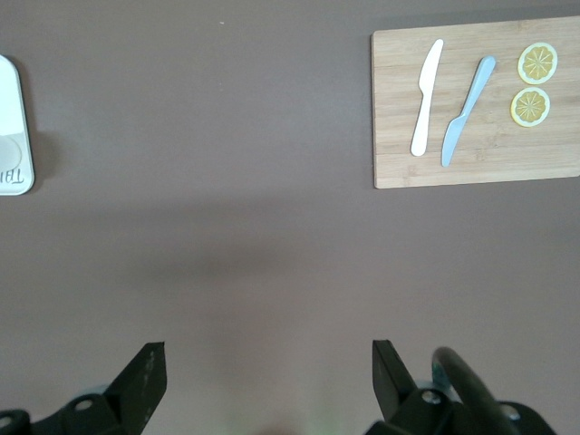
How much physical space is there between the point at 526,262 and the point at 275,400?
51.3cm

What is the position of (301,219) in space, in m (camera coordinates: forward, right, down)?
(0.590, 0.015, 0.001)

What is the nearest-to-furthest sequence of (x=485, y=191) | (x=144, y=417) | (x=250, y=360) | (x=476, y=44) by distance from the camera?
(x=144, y=417)
(x=476, y=44)
(x=485, y=191)
(x=250, y=360)

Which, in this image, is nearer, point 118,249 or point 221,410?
point 118,249

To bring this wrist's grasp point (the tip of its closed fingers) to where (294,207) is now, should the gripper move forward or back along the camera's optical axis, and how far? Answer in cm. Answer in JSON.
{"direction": "forward", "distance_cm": 42.2}

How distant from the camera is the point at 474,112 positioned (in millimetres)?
545

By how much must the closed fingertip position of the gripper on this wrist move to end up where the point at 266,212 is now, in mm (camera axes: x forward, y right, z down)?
(424, -31, -70)

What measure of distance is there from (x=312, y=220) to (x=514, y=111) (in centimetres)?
36.1

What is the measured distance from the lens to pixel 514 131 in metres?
0.55

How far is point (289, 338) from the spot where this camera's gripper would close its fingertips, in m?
0.49

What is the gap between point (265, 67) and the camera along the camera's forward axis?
54.4cm

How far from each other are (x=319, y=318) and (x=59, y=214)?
1.585 feet

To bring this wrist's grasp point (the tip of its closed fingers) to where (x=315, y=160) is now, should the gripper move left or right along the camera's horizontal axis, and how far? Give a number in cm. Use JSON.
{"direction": "right", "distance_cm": 4.9}

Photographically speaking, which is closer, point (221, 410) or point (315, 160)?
point (315, 160)

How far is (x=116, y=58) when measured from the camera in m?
0.54

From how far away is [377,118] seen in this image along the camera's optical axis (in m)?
0.55

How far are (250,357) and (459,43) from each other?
2.051ft

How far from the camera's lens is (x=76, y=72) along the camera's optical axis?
0.55 meters

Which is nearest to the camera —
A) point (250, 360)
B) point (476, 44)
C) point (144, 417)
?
point (144, 417)

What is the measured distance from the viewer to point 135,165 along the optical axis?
0.57m

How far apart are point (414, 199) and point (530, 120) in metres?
0.21

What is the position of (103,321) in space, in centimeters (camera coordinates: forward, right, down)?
(63.0, -34.1, 18.5)

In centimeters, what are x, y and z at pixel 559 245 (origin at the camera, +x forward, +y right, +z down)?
(59.3, 45.7, 4.5)

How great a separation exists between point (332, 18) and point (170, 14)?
0.807ft

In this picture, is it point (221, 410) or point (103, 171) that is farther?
point (221, 410)

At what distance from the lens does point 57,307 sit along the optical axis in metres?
0.63

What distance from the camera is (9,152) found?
1.860 ft
